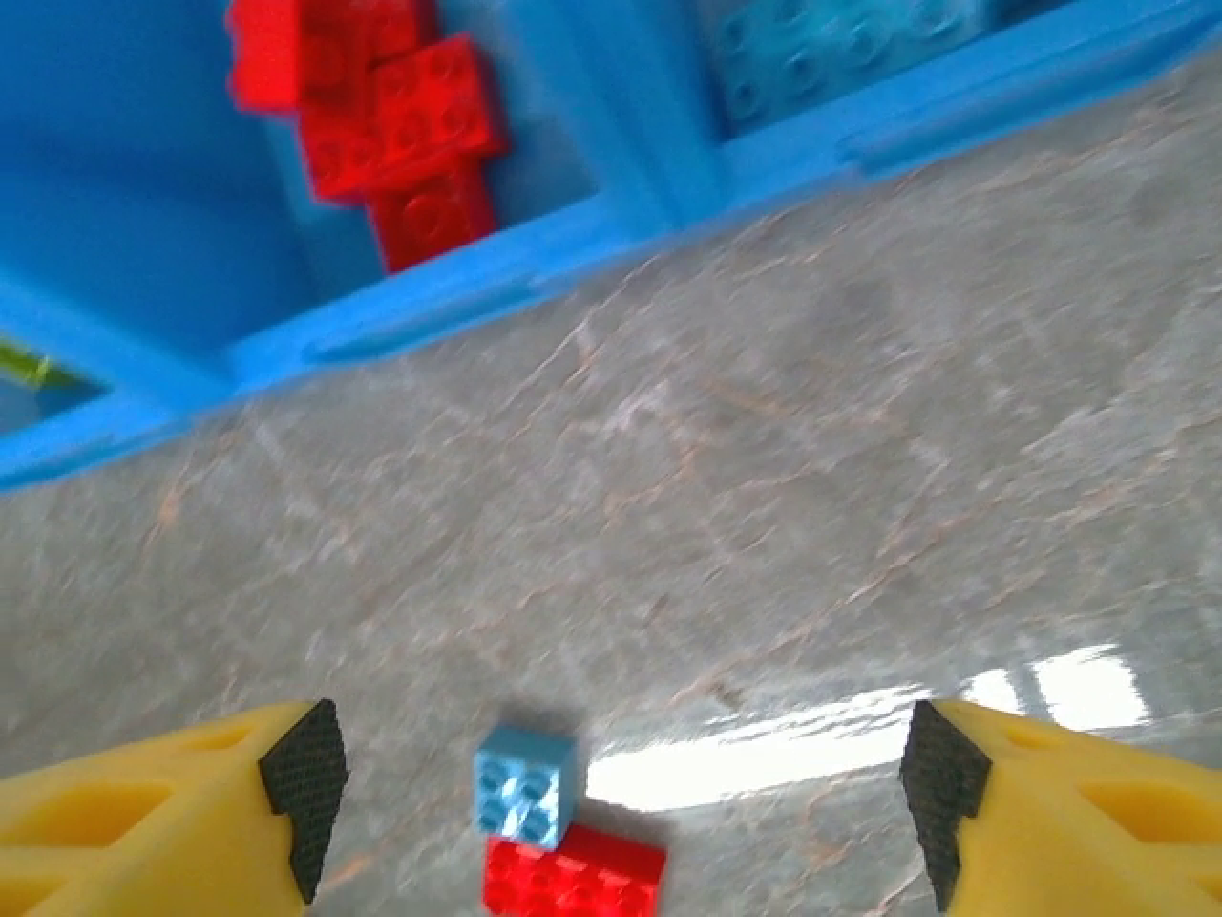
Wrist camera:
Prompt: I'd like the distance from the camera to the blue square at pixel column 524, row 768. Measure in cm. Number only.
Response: 25.9

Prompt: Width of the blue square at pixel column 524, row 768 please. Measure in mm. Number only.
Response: 37

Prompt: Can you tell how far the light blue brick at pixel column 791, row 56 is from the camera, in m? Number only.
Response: 0.186

